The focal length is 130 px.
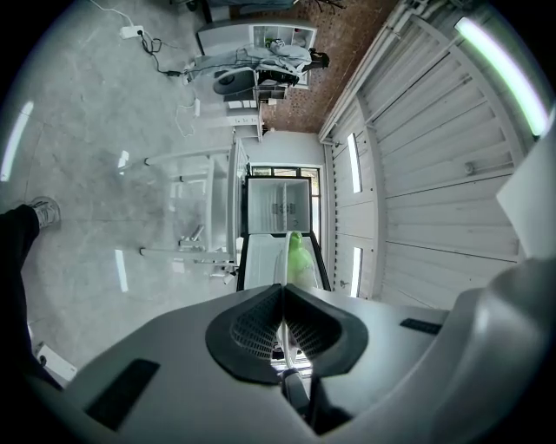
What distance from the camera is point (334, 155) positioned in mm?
3685

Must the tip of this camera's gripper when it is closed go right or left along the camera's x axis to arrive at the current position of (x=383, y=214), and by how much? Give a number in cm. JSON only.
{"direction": "right", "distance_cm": 174.7}

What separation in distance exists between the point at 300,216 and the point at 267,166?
10.680ft

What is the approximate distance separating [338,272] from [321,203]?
2.162 m

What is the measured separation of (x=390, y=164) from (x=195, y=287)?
3.424 m

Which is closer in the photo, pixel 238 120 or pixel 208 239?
pixel 208 239

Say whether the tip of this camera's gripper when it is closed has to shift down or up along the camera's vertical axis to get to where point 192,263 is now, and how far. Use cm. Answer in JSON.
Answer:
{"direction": "down", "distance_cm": 46.9}

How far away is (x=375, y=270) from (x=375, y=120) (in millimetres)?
2816

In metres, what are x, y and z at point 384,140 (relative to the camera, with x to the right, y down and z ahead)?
(1.828, -1.407, 1.736)

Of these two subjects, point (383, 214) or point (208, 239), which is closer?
point (208, 239)

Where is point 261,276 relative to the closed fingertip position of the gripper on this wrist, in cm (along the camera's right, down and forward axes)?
(-9.6, 21.3, 48.7)

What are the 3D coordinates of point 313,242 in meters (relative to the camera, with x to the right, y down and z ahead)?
(0.204, 0.135, 0.794)

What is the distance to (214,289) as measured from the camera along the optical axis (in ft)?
6.135

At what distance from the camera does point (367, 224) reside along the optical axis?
7.805 ft

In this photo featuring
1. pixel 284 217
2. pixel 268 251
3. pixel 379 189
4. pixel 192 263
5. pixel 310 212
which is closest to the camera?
pixel 268 251

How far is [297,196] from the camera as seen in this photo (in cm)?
108.2

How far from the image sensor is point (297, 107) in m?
2.748

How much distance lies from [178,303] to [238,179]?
138.4 cm

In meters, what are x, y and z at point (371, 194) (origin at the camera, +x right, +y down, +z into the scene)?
(1.780, -0.510, 2.248)

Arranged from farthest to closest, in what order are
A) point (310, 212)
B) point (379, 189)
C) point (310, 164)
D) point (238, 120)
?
point (310, 164) > point (238, 120) > point (379, 189) > point (310, 212)

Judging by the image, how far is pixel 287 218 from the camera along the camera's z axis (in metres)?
1.106

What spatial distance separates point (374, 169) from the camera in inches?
74.31

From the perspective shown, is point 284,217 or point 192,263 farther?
point 192,263

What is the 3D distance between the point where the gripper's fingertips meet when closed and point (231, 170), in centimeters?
78.3

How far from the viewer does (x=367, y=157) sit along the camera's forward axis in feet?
7.406

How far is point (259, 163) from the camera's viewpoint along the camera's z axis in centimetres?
363.3

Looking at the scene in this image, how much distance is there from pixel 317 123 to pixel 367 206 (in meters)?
2.859
